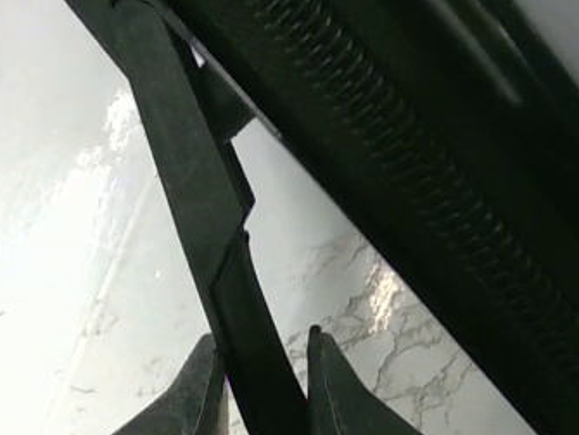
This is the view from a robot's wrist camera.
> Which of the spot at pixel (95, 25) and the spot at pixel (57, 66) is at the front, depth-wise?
The spot at pixel (95, 25).
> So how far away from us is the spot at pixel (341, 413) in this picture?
99 mm.
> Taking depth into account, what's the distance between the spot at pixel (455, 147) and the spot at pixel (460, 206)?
10 mm.
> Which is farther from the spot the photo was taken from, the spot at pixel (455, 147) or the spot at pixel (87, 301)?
The spot at pixel (87, 301).
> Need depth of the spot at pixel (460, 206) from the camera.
112 mm.
